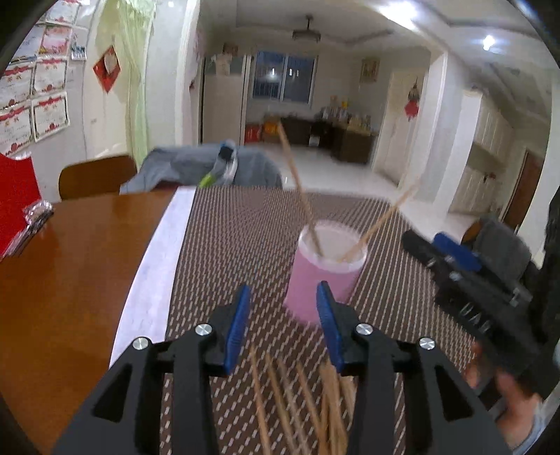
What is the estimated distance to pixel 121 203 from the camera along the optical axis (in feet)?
1.524

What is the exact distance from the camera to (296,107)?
409.7cm

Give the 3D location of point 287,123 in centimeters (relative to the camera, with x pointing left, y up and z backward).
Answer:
(-9.9, 224.0, -396.9)

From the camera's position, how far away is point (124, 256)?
317 millimetres

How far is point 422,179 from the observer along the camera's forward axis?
2.495 meters

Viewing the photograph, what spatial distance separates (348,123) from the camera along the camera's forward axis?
131.98 inches

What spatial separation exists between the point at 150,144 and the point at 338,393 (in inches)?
104.46

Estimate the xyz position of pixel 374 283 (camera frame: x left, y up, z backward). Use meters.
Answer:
(-0.161, -0.087, -0.346)

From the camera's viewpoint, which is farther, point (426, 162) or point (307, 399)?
point (426, 162)

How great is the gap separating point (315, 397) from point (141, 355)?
0.692ft

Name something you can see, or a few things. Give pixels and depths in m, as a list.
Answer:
- loose thin wooden chopsticks (308,395): 0.187 m
- dotted brown tabletop (217,252): 0.365 m

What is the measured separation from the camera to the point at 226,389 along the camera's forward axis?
0.185 m

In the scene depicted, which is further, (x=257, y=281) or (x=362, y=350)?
(x=257, y=281)

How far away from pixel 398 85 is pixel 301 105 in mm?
2150

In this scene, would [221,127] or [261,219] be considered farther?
[221,127]

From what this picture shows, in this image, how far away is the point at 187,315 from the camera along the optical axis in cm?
25.5

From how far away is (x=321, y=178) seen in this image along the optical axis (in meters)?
2.769

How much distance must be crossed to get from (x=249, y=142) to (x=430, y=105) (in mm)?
3349
